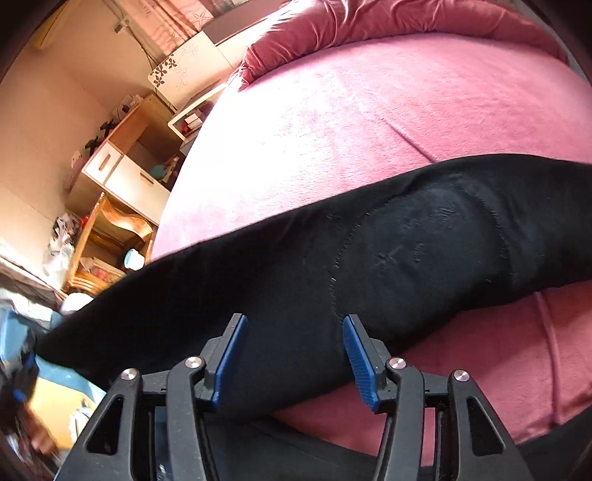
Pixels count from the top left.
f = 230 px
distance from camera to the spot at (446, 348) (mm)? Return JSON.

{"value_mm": 129}

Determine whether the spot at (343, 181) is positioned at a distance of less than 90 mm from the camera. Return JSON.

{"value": false}

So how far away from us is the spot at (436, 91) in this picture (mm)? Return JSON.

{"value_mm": 235}

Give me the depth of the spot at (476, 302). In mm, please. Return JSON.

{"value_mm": 125}

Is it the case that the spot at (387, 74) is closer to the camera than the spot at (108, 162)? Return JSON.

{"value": true}

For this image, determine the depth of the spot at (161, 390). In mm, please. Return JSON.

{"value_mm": 62}

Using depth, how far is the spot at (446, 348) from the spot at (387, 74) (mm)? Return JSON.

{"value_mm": 467}

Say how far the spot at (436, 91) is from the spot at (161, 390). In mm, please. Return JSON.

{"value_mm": 452}

